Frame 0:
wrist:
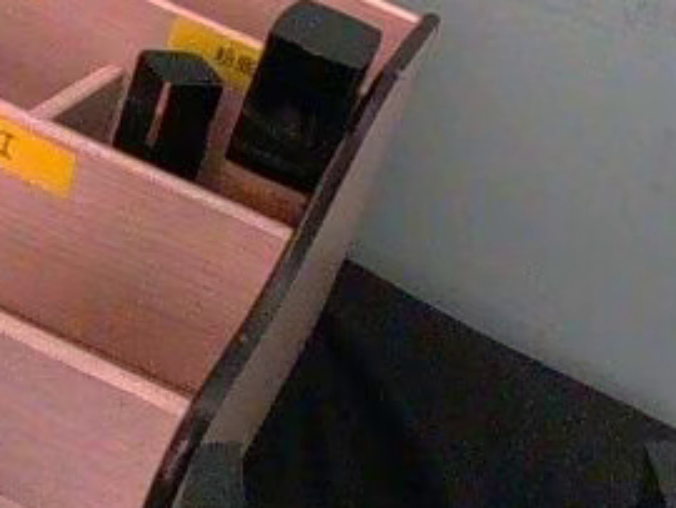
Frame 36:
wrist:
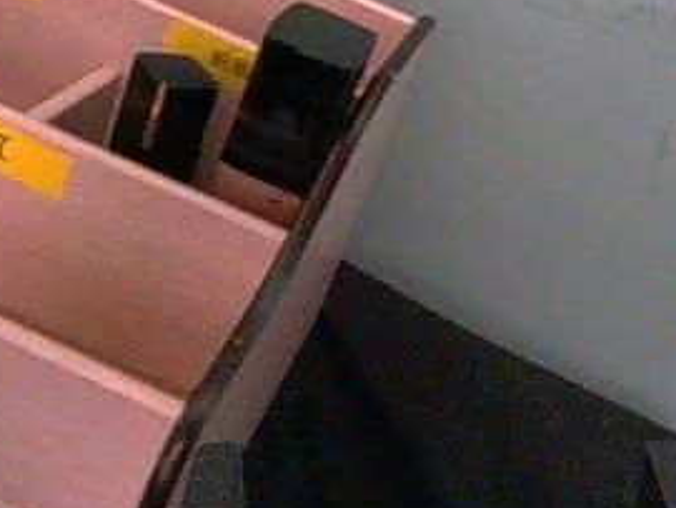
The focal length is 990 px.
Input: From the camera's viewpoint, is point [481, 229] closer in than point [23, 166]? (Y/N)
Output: N
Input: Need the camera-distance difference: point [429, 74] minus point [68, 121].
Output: By about 124 millimetres.
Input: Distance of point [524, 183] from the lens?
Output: The depth is 421 millimetres.
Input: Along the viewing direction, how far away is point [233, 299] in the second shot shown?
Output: Close to 265 millimetres.
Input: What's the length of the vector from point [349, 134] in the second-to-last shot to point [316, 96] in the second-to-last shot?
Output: It's about 13 millimetres.
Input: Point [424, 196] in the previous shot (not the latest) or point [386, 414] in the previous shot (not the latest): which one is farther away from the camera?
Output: Point [424, 196] in the previous shot (not the latest).
